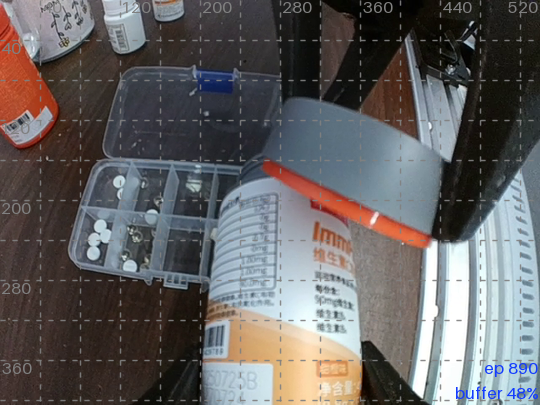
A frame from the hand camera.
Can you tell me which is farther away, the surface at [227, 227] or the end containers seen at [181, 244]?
end containers seen at [181, 244]

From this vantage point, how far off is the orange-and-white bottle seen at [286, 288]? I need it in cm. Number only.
7

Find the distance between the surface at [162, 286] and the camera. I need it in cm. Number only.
14

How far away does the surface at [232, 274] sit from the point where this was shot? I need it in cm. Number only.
8

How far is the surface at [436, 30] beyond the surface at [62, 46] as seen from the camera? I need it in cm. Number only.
6

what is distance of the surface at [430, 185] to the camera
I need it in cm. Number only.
5

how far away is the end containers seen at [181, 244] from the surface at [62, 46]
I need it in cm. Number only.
25

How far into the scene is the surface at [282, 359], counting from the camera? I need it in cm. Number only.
6

